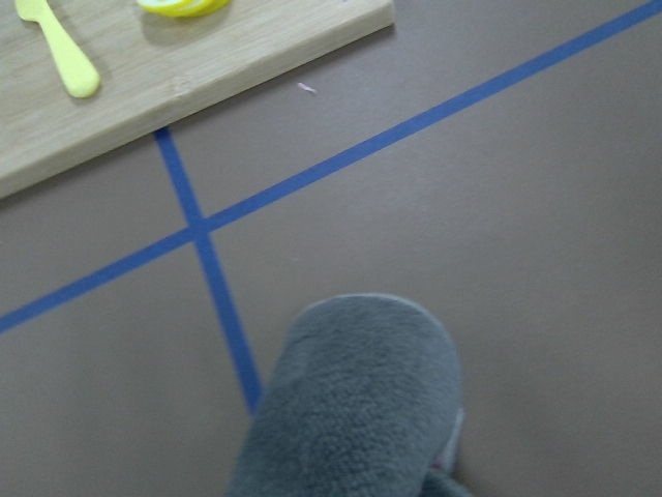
In terms of distance to the camera, between point (x=17, y=287) and point (x=637, y=301) the larger belongs to point (x=17, y=287).
Of point (x=85, y=170) and point (x=512, y=304), the more distant from the viewpoint is point (x=85, y=170).
Point (x=512, y=304) and point (x=617, y=29) sit about 7.3 inches from each other.
The offset in depth of point (x=617, y=29) relative to point (x=570, y=286) is 2.1 inches.
Point (x=362, y=129) is at a depth of 11.2 inches.
